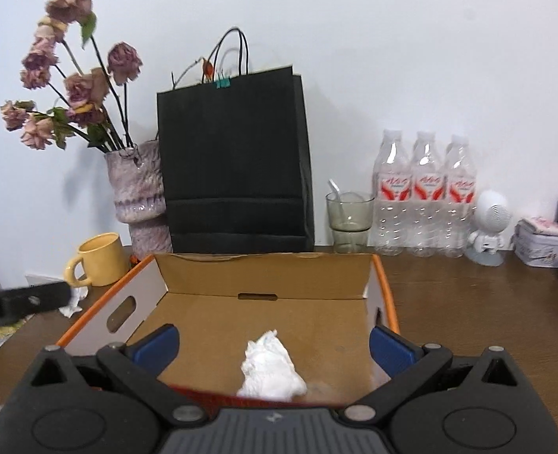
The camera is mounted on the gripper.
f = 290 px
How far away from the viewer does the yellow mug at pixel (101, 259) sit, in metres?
From the viewpoint of this photo, the yellow mug at pixel (101, 259) is 0.474 metres away.
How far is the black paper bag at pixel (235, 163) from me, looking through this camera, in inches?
Along the camera's viewing axis, the black paper bag at pixel (235, 163) is 18.0 inches out.
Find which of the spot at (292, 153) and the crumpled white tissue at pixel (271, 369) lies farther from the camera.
In this photo, of the spot at (292, 153) and the crumpled white tissue at pixel (271, 369), the more distant one is the spot at (292, 153).
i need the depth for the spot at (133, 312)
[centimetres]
In camera coordinates, the spot at (133, 312) has a depth of 35.8 centimetres.
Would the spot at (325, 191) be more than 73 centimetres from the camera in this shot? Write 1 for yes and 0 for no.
0
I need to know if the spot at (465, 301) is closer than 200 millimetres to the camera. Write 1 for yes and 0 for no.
0
